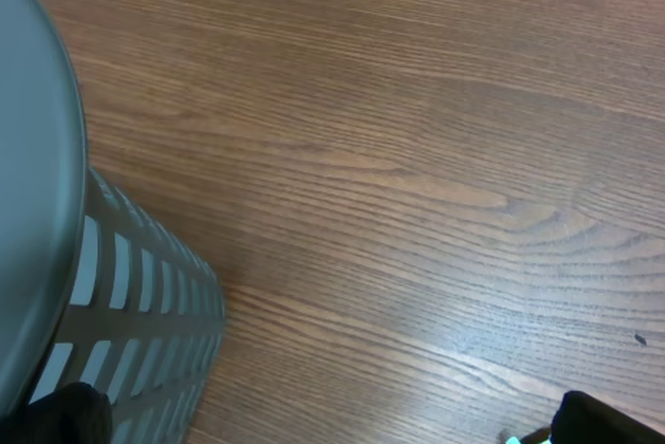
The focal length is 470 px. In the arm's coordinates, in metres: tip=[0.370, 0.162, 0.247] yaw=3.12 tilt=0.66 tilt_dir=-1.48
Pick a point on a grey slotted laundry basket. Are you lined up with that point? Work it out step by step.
Grey slotted laundry basket: at (40, 290)
Spot straight below the gripper: (356, 362)
Error right in the image ≈ -0.046 m
Error up in the image ≈ 0.022 m
Image right, in the arm's axes = (cos(yaw), sin(yaw)) = (cos(3.12), sin(3.12)) = (-1.000, 0.022)
Image up, in the arm's axes = (-sin(yaw), cos(yaw)) = (-0.022, -1.000)
Move = error right × image right + error up × image up = -0.046 × (-1.000, 0.022) + 0.022 × (-0.022, -1.000) = (0.046, -0.023) m
Target = tip + move = (0.370, 0.162) + (0.046, -0.023) = (0.416, 0.139) m
Distance to move = √(0.046² + (-0.023)²) = 0.051 m
Lined up (within 0.02 m)? 0.051 ≥ 0.02, so no
